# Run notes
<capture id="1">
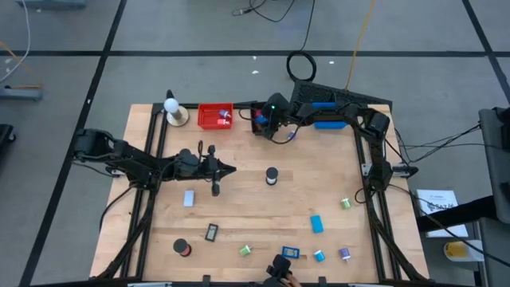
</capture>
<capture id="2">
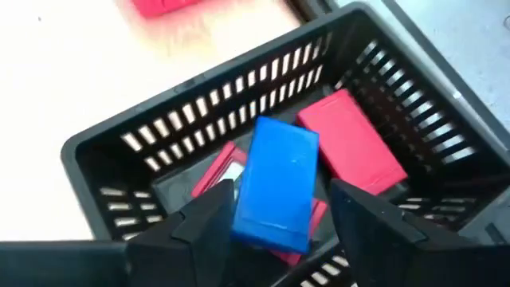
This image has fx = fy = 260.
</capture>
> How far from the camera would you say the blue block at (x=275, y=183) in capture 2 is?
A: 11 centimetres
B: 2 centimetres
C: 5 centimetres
A: 11 centimetres
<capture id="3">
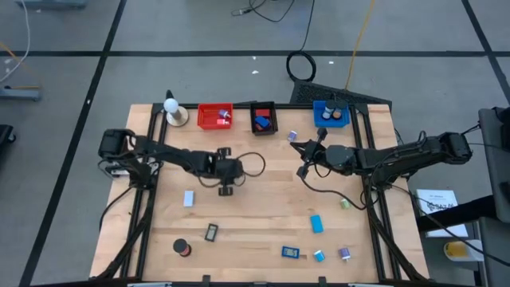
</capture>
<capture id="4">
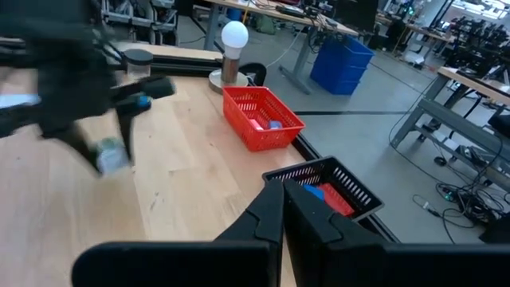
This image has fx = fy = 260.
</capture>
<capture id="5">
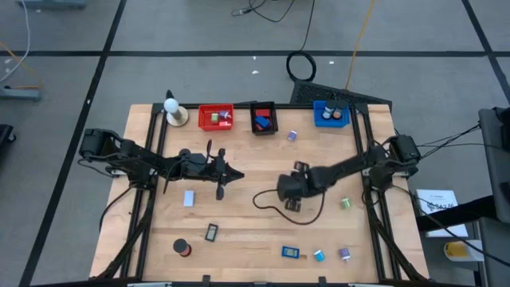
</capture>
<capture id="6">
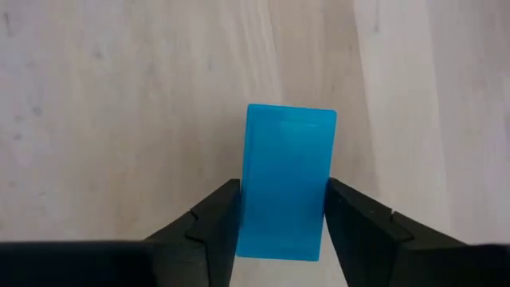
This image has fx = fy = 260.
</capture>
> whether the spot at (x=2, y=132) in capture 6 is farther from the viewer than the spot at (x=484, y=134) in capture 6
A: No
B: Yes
A: No
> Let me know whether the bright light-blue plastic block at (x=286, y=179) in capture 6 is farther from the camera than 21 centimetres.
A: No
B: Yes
A: No
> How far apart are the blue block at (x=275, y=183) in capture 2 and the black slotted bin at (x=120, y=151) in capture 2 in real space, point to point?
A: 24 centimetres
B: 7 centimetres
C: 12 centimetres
B: 7 centimetres
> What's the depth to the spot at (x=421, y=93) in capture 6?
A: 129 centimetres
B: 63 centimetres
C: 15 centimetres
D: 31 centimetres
C: 15 centimetres
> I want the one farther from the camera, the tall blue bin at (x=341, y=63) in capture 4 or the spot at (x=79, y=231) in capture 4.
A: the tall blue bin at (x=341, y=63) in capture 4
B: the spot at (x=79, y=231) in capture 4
A: the tall blue bin at (x=341, y=63) in capture 4
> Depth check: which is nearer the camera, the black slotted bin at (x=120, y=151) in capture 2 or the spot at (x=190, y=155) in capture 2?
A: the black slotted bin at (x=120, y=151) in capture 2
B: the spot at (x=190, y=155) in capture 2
A: the black slotted bin at (x=120, y=151) in capture 2
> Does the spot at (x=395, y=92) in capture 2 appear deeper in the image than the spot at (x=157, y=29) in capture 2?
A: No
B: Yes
A: No
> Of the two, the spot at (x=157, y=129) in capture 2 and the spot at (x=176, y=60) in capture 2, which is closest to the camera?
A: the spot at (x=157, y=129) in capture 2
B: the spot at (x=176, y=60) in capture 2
A: the spot at (x=157, y=129) in capture 2
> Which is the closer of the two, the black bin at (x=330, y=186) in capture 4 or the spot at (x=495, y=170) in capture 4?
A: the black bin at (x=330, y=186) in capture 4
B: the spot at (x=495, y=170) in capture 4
A: the black bin at (x=330, y=186) in capture 4
